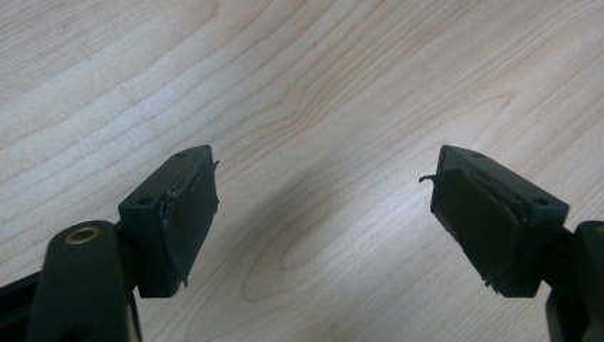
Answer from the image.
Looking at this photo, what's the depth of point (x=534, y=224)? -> 6.7 cm
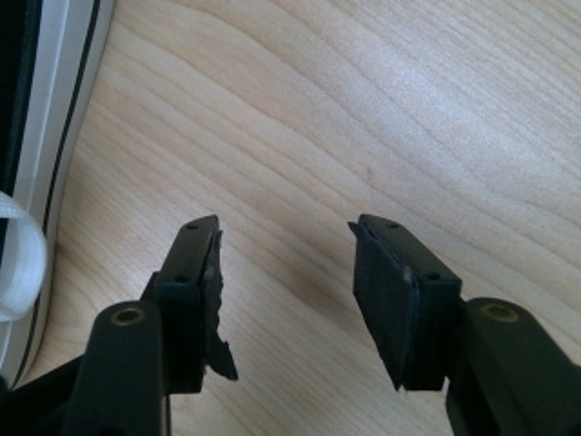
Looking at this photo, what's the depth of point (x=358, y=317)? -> 13.6 cm
